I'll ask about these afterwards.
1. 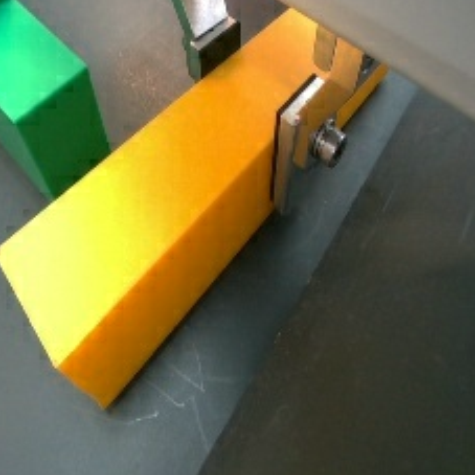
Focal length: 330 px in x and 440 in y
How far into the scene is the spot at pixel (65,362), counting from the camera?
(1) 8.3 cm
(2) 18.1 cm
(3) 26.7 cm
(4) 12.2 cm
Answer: (1)
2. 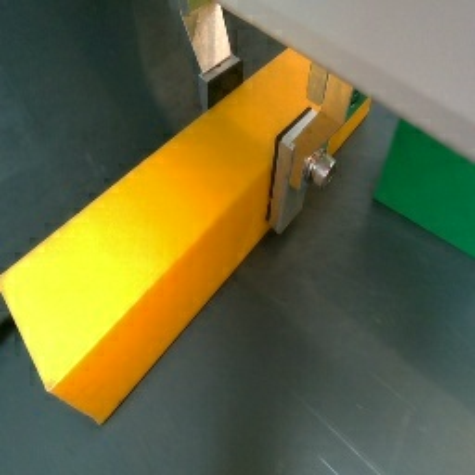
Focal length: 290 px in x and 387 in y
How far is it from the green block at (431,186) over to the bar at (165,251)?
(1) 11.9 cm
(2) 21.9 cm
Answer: (1)
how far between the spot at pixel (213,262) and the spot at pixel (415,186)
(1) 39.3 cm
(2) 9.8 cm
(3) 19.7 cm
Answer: (2)
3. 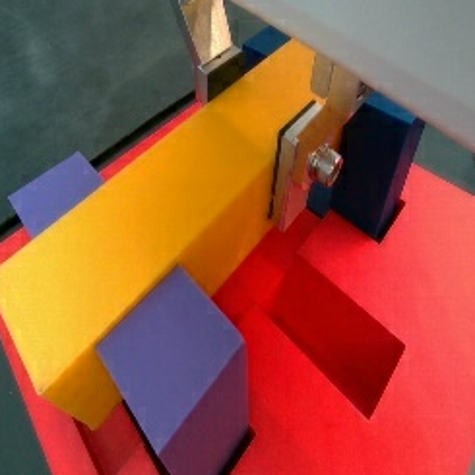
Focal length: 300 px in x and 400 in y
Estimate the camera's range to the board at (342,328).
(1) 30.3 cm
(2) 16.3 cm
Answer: (2)
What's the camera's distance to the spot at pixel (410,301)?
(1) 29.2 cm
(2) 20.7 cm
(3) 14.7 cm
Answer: (3)
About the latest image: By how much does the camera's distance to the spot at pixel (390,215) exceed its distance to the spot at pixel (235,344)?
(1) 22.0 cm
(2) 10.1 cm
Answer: (2)
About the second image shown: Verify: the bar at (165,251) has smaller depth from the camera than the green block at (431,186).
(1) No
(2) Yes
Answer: (2)
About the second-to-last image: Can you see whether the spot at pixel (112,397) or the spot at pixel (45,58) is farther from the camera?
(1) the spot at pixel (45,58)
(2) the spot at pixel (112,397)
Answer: (1)
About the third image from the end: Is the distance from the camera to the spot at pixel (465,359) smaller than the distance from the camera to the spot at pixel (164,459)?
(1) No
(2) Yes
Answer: (2)
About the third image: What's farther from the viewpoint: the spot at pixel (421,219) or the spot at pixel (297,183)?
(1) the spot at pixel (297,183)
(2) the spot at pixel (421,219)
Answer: (2)
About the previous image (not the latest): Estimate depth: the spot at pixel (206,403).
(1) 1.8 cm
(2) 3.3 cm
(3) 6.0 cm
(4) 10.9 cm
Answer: (4)
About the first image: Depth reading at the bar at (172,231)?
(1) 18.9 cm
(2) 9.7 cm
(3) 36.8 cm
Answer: (2)
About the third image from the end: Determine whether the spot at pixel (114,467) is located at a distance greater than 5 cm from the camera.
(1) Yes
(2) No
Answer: (1)
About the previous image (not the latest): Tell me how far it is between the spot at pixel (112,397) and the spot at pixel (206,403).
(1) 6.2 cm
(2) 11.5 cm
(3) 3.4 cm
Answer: (3)
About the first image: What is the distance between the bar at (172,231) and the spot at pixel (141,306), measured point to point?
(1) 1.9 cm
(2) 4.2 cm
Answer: (1)
